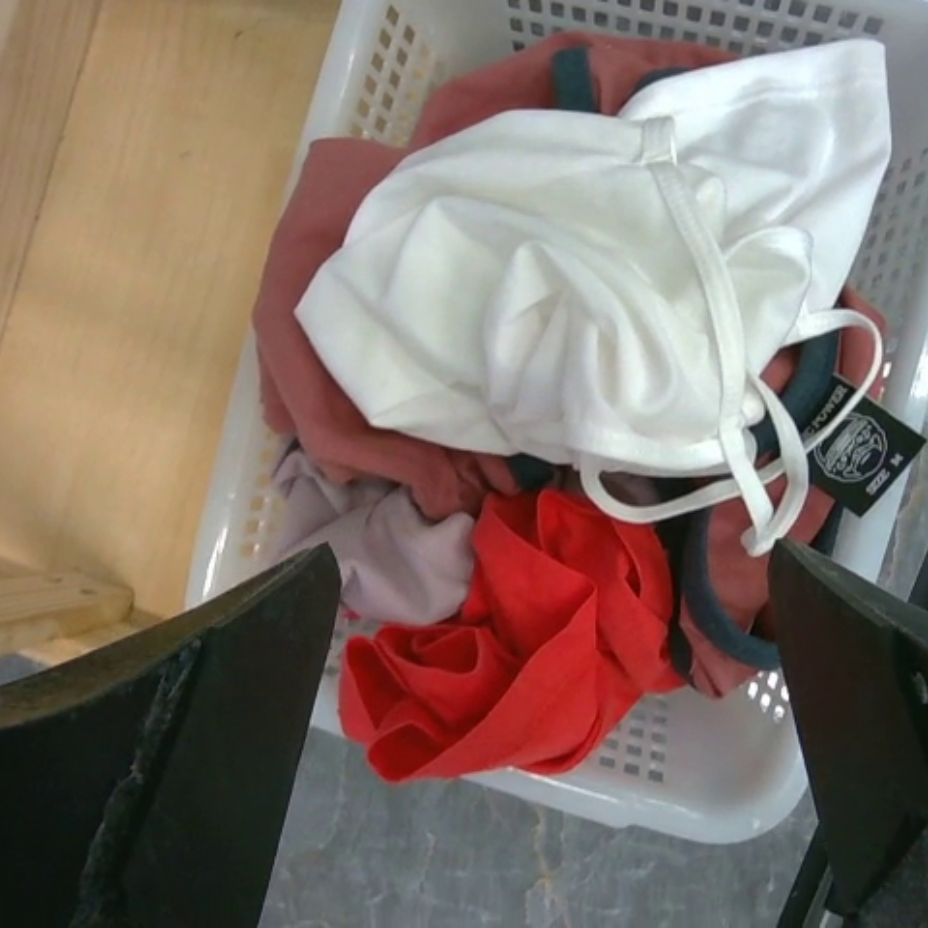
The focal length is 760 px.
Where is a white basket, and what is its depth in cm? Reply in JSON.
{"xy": [693, 768], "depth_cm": 31.3}
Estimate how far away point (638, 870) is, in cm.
40.4
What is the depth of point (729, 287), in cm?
22.6
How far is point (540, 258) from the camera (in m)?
0.225
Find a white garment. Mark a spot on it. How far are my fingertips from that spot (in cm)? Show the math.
Where the fingertips would meet: pixel (551, 561), depth ≈ 14.9 cm
White garment: pixel (569, 289), depth ≈ 22.2 cm
Forward = object depth - fingertip depth = 22.2 - 14.9 = 7.3 cm
Right of the fingertips ≈ 0.4 cm
Down from the fingertips ≈ -7.1 cm
Distance = √(forward² + right² + down²) = √(7.3² + 0.4² + (-7.1)²) = 10.2 cm
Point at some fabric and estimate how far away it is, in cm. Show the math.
Position in the image: (521, 681)
Opposite edges: (344, 652), (667, 619)
Apparent span = √((667 - 344)² + (652 - 619)²) = 325 px
Actual span ≈ 12.5 cm
Depth = focal length × actual span / apparent span = 760 × 12.5 / 325 = 29.2 cm
